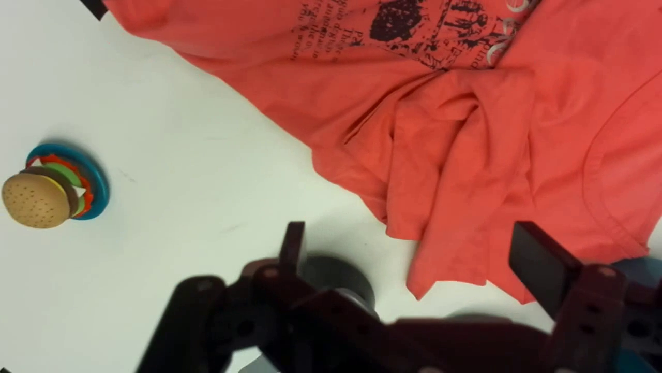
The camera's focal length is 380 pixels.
Input: depth from camera for the shirt at <460, 145>
Output: About 33.2 centimetres.
Input: Measured from the camera, is pixel <248, 129> farther than pixel <472, 149>? Reply YES or NO.
Output: YES.
Input: Quick one: pixel <90, 263> or pixel <389, 328>, which is farther out from the camera?
Output: Pixel <90, 263>.
Input: Need to know the nearer one: pixel <409, 135> or pixel <272, 320>.
Output: Pixel <272, 320>.
Input: Looking at this photo, what's the depth of pixel <512, 278>?
Output: About 39.3 centimetres.
Input: Pixel <248, 129> to pixel <512, 278>, how far?
Output: About 31.3 centimetres.
